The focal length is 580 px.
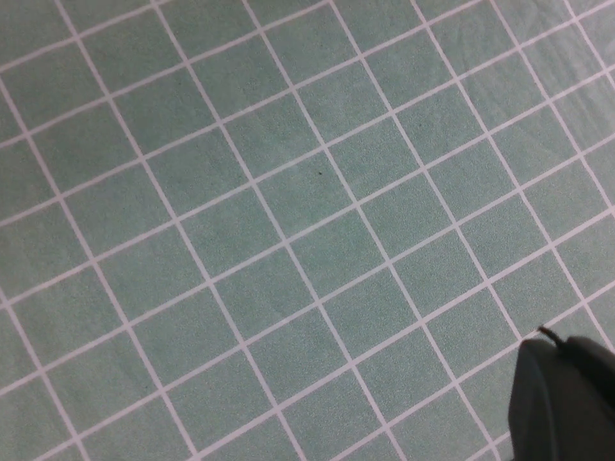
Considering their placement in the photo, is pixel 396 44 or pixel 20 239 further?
pixel 396 44

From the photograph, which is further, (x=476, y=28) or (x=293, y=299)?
(x=476, y=28)

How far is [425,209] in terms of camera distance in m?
0.358

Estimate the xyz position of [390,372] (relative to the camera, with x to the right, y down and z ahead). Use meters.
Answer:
(0.049, 0.084, 0.338)

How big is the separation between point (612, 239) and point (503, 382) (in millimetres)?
121

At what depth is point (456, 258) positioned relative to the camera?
0.355 metres

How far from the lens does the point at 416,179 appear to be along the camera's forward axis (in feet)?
1.181

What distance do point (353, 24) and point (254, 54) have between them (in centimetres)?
6.8

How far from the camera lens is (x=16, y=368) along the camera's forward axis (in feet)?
1.026

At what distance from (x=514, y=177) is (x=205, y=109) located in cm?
19.9

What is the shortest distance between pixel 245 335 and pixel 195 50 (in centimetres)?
17.2

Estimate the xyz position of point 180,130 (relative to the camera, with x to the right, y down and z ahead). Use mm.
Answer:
(-74, -58, 344)

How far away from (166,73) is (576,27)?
277 mm

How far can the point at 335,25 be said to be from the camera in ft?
1.208

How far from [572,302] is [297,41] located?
238 mm

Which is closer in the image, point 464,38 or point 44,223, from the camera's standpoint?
point 44,223

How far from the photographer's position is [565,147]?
0.378 m

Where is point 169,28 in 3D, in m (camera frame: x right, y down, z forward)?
(-0.082, -0.121, 0.352)

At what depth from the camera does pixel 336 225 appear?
348 millimetres

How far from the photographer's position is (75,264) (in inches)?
12.80

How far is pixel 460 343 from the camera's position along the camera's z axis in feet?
1.135
